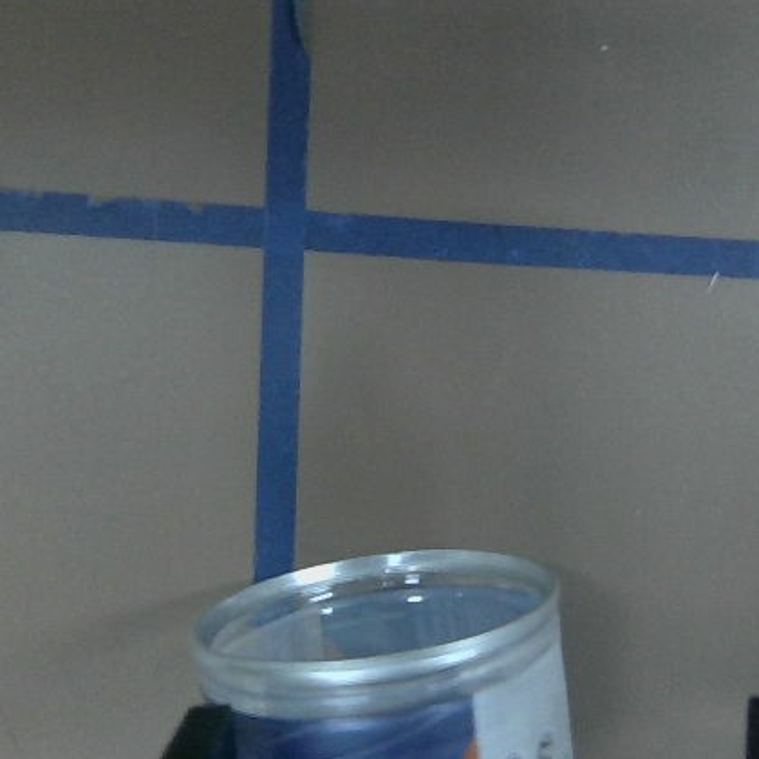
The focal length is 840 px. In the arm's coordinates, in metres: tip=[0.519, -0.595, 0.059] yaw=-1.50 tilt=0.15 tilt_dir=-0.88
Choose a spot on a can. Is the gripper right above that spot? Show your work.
Can: at (393, 687)
Where the gripper would land: (477, 704)
Gap right in the picture ≈ -0.018 m
Gap up in the picture ≈ 0.006 m
Picture right, in the arm's axes = (cos(yaw), sin(yaw)) = (cos(-1.50), sin(-1.50)) = (0.071, -0.997)
Picture up, in the arm's axes = (-sin(yaw), cos(yaw)) = (0.997, 0.071)
Move = gap right * picture right + gap up * picture up = -0.018 * (0.071, -0.997) + 0.006 * (0.997, 0.071) = (0.005, 0.018) m
New position = tip + move = (0.519, -0.595) + (0.005, 0.018) = (0.524, -0.577) m
Distance to move = sqrt(0.005^2 + 0.018^2) = 0.019 m
Lined up (within 0.02 m)? 0.019 < 0.02, so yes
